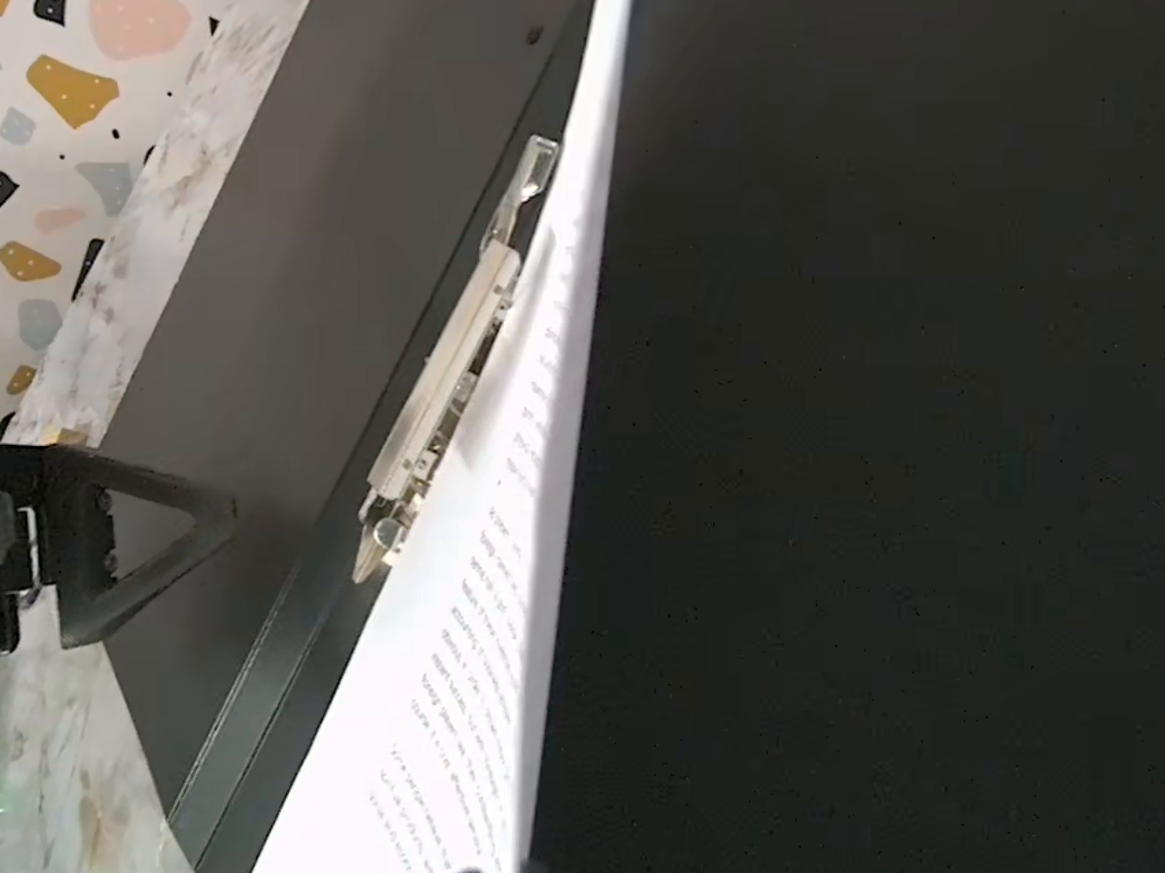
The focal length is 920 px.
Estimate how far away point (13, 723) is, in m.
0.45
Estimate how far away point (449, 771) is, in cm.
22.2
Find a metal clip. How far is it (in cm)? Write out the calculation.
Position in the image: (415, 446)
Opposite edges: (356, 577), (553, 141)
Size in the image = √((553 - 356)² + (577 - 141)²) = 478 px
True size ≈ 13.2 cm
Distance from the camera = focal length · true size / size in the image = 920 · 13.2 / 478 = 25.4 cm
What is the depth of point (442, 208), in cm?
29.8
